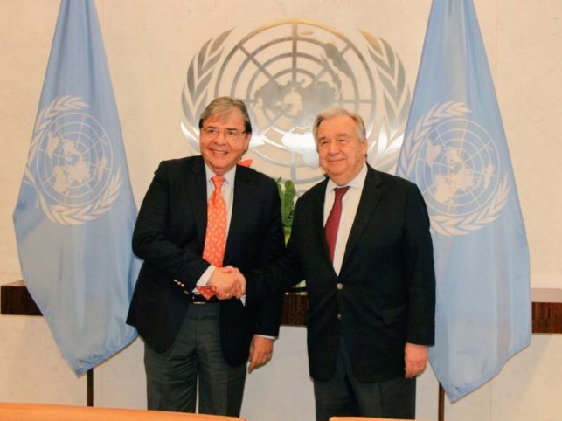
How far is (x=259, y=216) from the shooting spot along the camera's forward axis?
2596 millimetres

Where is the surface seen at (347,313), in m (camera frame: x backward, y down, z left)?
(-2.41, 0.36, -0.23)

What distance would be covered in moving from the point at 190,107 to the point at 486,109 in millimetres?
1495

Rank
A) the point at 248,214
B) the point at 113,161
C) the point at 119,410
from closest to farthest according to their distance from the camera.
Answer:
the point at 119,410
the point at 248,214
the point at 113,161

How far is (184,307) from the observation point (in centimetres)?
254

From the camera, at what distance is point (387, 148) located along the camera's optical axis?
344 centimetres

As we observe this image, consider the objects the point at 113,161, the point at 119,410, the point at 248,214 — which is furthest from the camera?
the point at 113,161

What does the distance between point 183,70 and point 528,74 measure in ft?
5.71

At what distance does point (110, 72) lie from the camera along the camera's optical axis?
3595 millimetres

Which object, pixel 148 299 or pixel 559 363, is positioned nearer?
pixel 148 299

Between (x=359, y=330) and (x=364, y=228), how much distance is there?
0.36 metres

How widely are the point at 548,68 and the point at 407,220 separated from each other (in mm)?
1484

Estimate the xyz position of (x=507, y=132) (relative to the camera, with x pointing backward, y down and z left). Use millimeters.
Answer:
(-3382, -389, -1126)

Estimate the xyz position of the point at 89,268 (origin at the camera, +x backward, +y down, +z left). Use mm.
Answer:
(-3157, 266, 877)

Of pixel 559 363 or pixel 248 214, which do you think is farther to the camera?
pixel 559 363

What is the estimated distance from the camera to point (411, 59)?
3435 millimetres

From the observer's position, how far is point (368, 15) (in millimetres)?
3452

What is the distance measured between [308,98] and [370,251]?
4.34ft

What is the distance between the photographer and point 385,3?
3.44 m

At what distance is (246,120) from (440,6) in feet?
3.54

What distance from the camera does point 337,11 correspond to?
3459 millimetres

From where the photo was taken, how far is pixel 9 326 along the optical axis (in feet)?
12.5
